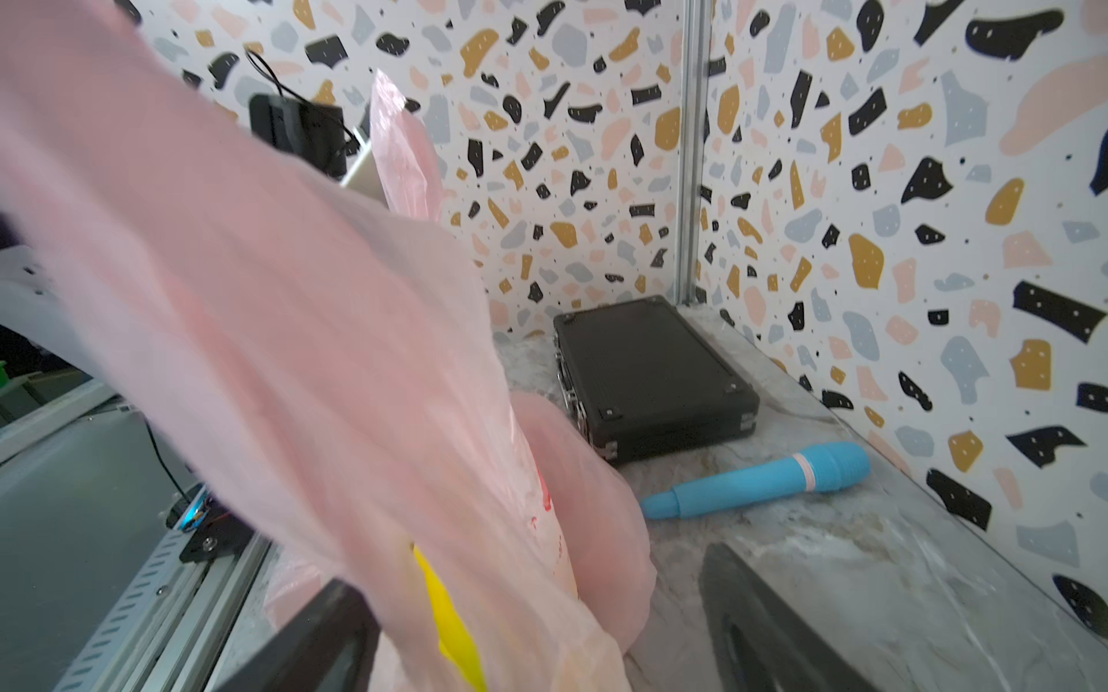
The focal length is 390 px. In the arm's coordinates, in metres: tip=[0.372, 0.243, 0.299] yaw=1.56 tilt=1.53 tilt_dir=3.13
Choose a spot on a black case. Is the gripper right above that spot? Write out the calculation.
Black case: at (655, 395)
Where the gripper would land: below the picture
Offset right in the picture ≈ 0.114 m
Offset up in the picture ≈ 0.333 m
Picture right, in the arm's axes = (cos(yaw), sin(yaw)) = (cos(1.56), sin(1.56)) = (0.011, 1.000)
Picture up, in the arm's axes = (-sin(yaw), cos(yaw)) = (-1.000, 0.011)
Move = offset right × picture right + offset up × picture up = 0.114 × (0.011, 1.000) + 0.333 × (-1.000, 0.011) = (-0.332, 0.118) m
Target = tip + move = (0.372, 0.243) + (-0.332, 0.118) = (0.040, 0.361) m
Length of the move = √((-0.332)² + 0.118²) = 0.352 m
Lined up (within 0.02 m)? 0.352 ≥ 0.02, so no
